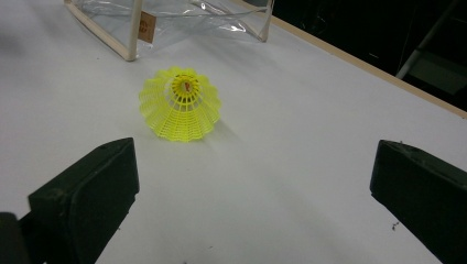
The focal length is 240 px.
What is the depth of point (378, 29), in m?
1.56
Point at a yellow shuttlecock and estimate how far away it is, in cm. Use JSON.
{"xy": [181, 102], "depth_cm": 23.0}
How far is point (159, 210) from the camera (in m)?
0.16
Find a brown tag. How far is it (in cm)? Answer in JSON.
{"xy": [148, 19], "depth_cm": 26.9}
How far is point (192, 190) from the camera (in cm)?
17.7
